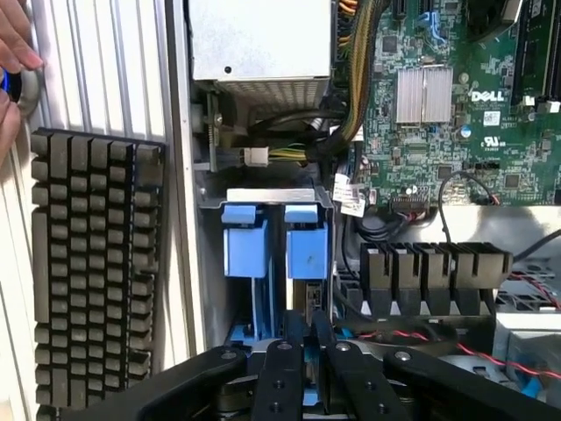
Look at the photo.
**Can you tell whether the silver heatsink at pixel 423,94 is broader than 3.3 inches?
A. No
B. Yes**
A. No

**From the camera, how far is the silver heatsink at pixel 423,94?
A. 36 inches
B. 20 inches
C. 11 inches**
C. 11 inches

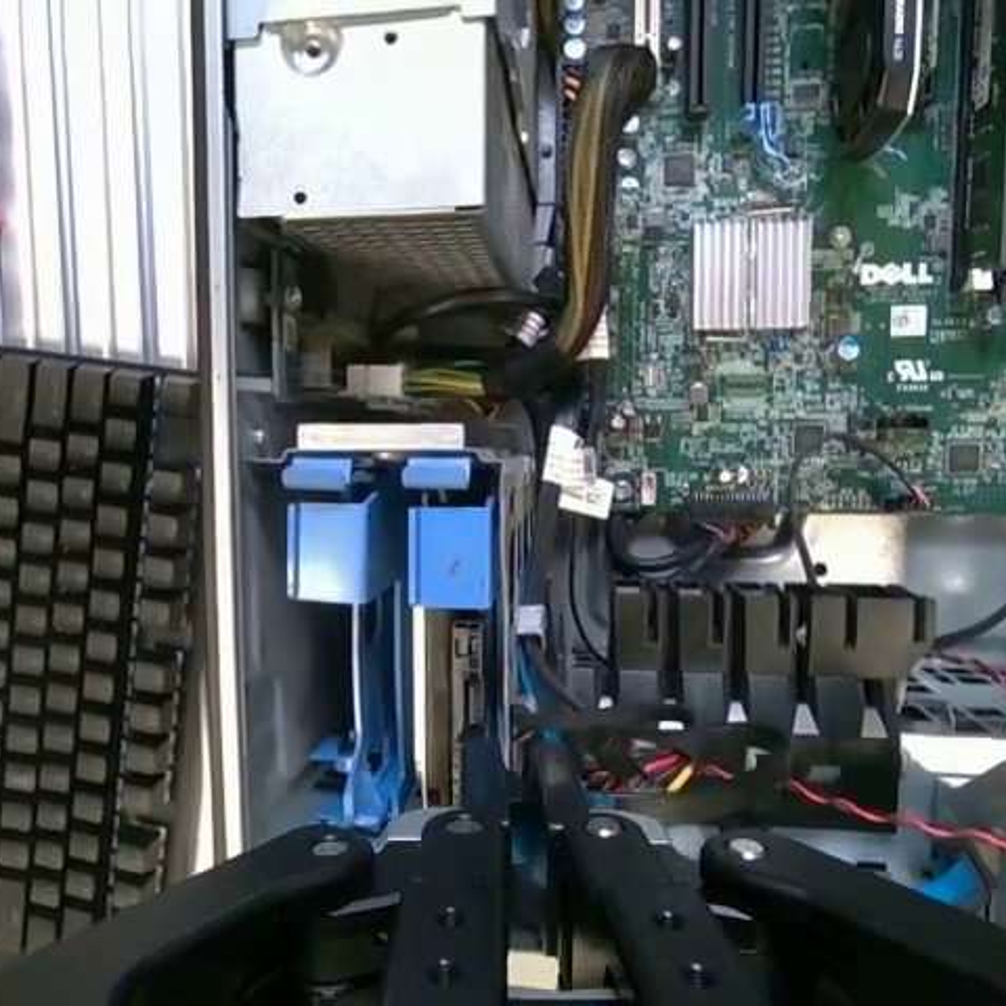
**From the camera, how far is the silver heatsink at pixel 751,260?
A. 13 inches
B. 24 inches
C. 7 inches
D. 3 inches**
A. 13 inches

